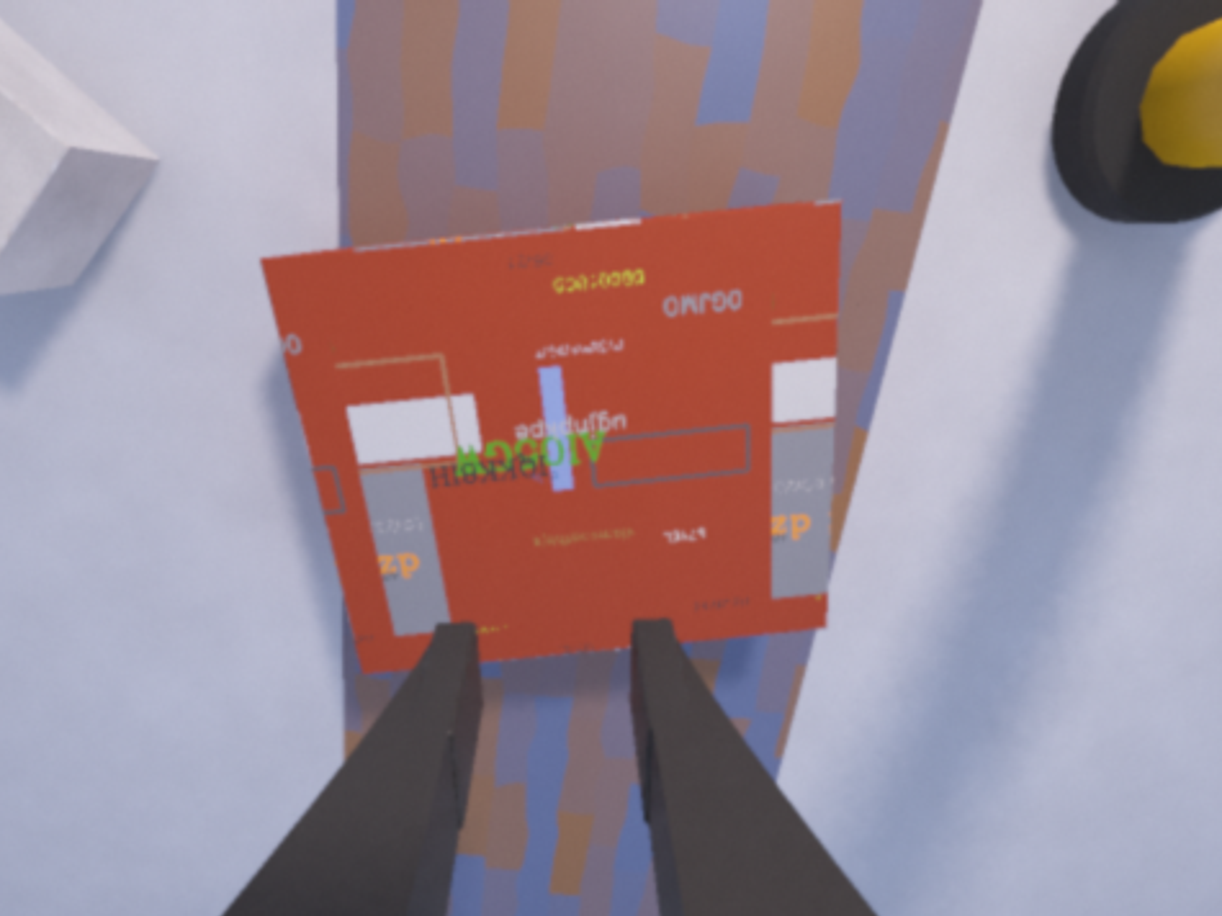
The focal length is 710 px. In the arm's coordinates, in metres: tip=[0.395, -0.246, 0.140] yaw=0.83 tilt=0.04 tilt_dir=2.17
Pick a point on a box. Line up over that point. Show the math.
Box: at (572, 428)
Going straight down, the gripper lands at: (557, 453)
Gap right in the image ≈ 0.006 m
Gap up in the image ≈ 0.010 m
Image right, in the arm's axes = (cos(yaw), sin(yaw)) = (cos(0.83), sin(0.83)) = (0.675, 0.738)
Image up, in the arm's axes = (-sin(yaw), cos(yaw)) = (-0.738, 0.675)
Move = gap right × image right + gap up × image up = 0.006 × (0.675, 0.738) + 0.010 × (-0.738, 0.675) = (-0.003, 0.011) m
New position = tip + move = (0.395, -0.246) + (-0.003, 0.011) = (0.392, -0.235) m
Distance to move = √((-0.003)² + 0.011²) = 0.011 m
Lined up before the move (within 0.02 m)? 0.011 < 0.02, so yes
